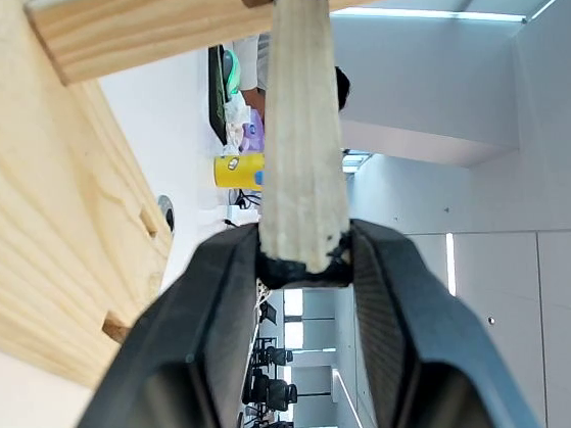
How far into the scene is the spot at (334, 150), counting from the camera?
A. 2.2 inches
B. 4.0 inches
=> B
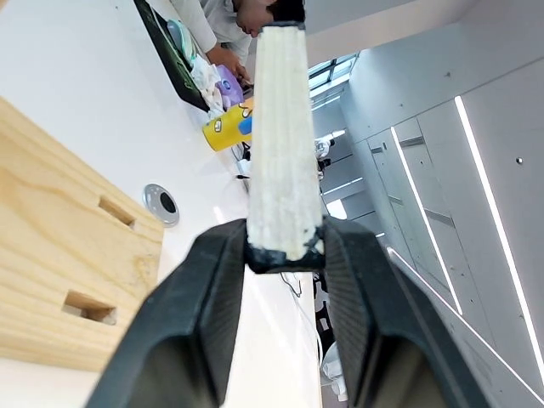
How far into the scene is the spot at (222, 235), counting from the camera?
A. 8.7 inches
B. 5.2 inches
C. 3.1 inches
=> C
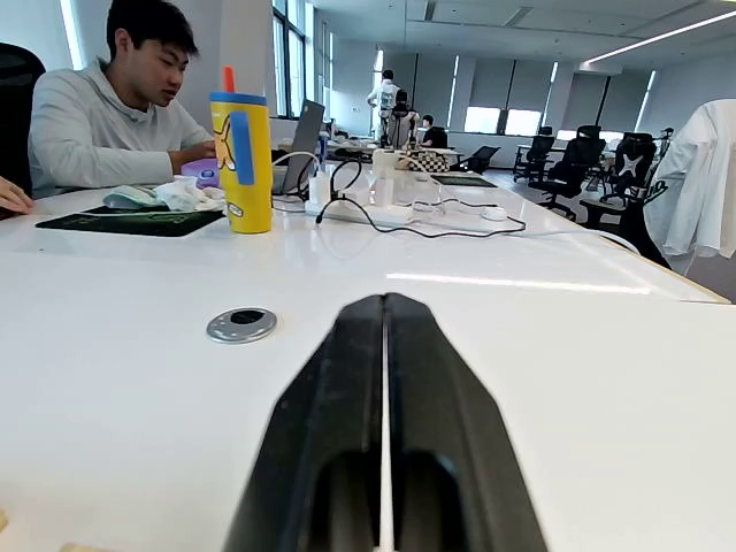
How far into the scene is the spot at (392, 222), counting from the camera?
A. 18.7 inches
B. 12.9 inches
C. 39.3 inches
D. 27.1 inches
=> D
